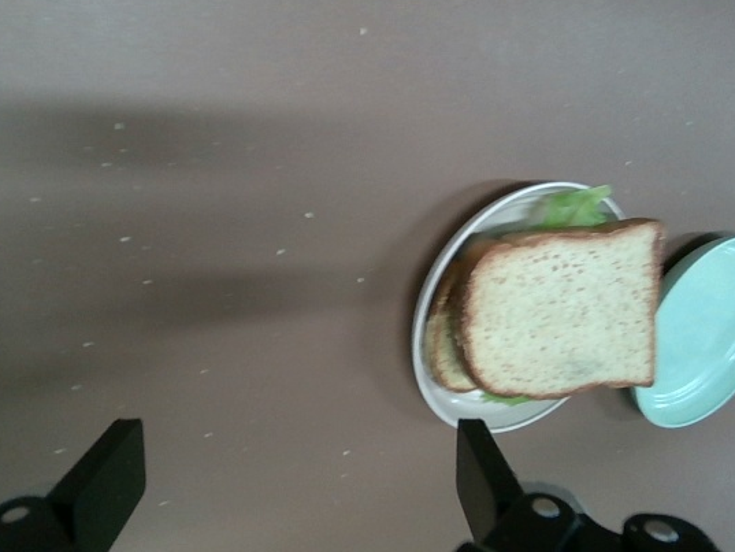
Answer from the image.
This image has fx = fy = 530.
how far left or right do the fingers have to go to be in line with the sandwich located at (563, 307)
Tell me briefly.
Around 161 mm to the right.
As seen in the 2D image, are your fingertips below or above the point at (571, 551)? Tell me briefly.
In the 2D image, the fingertips are above the point at (571, 551).
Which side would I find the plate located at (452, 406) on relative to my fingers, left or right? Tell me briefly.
Right!
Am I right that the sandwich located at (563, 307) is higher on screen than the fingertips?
Yes.
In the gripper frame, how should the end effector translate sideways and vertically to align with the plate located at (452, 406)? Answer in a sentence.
It's 99 mm to the right and 95 mm down in the gripper's frame.
